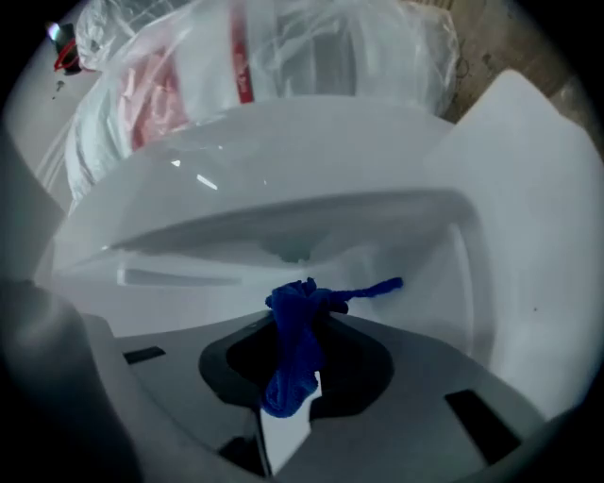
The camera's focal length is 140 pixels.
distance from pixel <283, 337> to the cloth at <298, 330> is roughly 11 millimeters
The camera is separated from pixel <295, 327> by 83 millimeters.
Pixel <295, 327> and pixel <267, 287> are 107 millimeters apart.
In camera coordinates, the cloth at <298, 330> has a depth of 83 millimeters.
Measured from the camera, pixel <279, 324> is 82 millimeters away.
